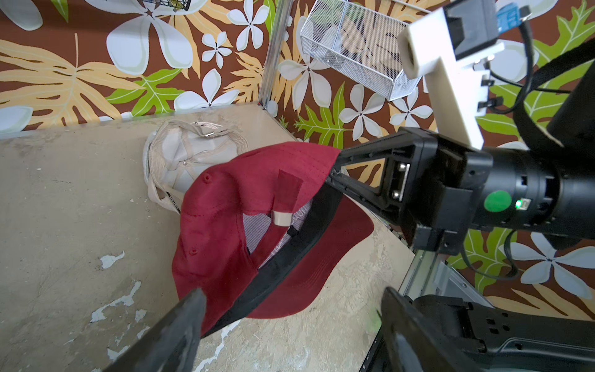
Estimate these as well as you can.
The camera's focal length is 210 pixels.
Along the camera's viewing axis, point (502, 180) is 13.8 centimetres out.
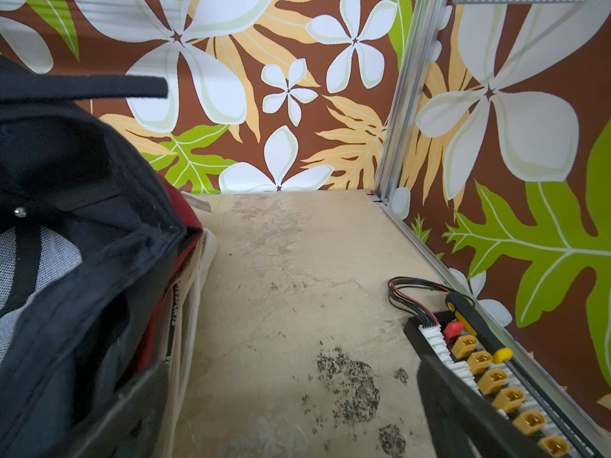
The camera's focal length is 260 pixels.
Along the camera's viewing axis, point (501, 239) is 33.2 centimetres out.
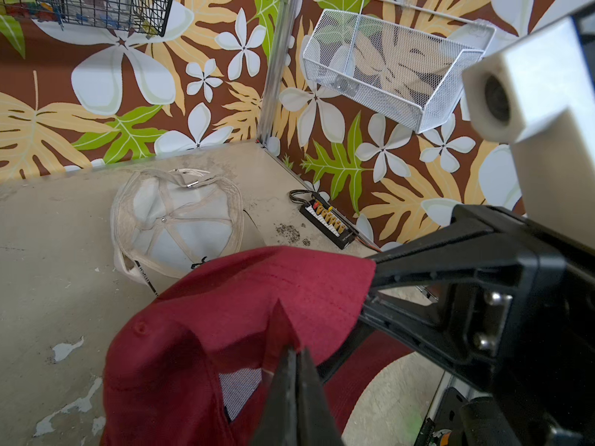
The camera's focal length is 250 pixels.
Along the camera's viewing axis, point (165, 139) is 63.1 centimetres out.
